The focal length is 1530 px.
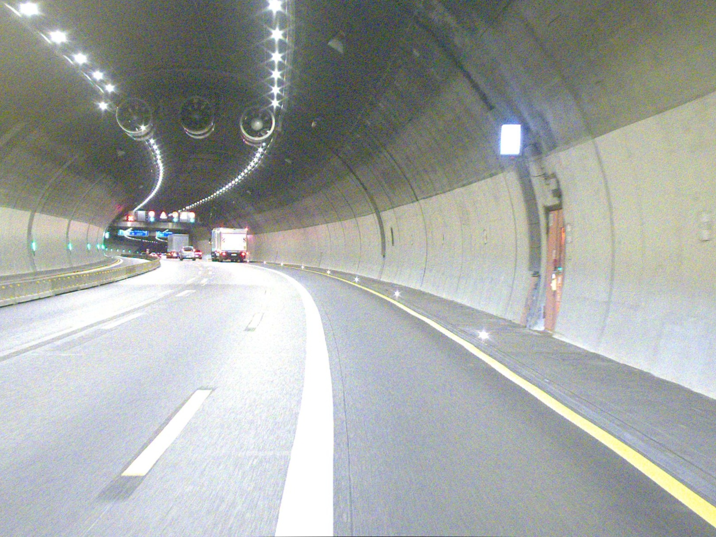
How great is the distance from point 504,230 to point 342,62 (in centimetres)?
993

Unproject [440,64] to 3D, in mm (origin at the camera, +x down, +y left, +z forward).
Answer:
(-4129, -1686, 31193)

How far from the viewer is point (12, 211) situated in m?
65.4

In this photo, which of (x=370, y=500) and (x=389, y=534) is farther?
(x=370, y=500)

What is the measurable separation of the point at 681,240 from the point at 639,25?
108 inches

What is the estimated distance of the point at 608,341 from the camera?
21.6m

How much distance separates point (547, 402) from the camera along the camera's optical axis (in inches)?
614

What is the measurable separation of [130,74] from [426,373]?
3906 cm

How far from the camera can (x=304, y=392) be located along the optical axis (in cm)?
1644

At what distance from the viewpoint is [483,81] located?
28.0 metres

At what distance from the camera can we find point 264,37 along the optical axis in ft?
147

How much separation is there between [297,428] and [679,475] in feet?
12.6

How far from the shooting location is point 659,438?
12.3m

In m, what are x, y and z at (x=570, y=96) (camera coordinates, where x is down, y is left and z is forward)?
(-2.44, -3.04, 21.91)

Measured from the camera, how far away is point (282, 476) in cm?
1031

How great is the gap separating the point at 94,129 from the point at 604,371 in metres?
51.6

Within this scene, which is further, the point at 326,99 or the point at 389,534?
the point at 326,99

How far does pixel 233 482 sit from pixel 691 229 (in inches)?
345

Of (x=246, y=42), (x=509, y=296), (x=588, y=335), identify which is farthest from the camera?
(x=246, y=42)

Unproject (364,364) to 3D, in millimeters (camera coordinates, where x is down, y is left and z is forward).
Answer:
(1261, -92, 20358)

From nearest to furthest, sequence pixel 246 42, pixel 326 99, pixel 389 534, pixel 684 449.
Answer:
pixel 389 534 → pixel 684 449 → pixel 246 42 → pixel 326 99

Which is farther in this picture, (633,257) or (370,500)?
(633,257)

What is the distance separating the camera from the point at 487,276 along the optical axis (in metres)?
38.2
